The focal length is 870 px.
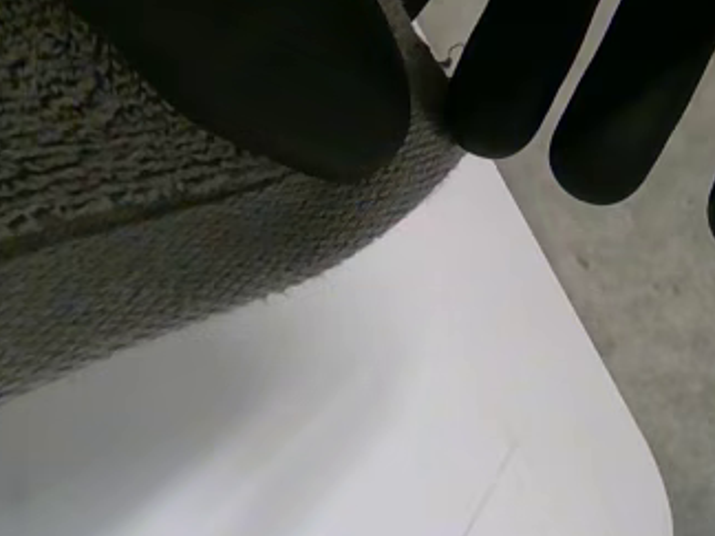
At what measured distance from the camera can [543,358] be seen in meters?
0.434

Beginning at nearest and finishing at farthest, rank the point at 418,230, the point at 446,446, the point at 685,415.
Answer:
the point at 446,446 → the point at 418,230 → the point at 685,415

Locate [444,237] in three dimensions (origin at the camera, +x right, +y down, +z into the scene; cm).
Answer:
(4.1, -1.4, 40.6)

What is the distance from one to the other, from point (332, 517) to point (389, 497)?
30mm

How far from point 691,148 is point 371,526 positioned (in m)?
0.318

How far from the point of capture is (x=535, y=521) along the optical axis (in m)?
0.341

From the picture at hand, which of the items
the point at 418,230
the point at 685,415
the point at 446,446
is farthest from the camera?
the point at 685,415

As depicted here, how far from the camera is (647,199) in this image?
487mm

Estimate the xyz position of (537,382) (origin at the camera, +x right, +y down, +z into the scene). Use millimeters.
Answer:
(86, 55, 411)

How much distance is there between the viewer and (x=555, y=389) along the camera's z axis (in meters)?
0.426

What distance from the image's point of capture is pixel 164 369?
0.720 feet

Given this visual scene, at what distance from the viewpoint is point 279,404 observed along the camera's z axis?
0.810 feet

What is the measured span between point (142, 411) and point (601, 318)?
1.197 ft

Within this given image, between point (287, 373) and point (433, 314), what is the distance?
11.2 centimetres

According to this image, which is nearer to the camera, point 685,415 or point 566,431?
point 566,431

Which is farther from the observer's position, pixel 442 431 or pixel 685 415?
pixel 685 415

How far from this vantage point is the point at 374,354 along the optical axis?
0.303 meters

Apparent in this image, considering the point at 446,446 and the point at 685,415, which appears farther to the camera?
the point at 685,415

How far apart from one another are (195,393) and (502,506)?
0.486 feet

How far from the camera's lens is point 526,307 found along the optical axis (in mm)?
448

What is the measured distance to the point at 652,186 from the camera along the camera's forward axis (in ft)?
1.588

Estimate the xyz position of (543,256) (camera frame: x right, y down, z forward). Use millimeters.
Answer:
(113, -7, 518)

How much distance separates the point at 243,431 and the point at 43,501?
2.34 inches
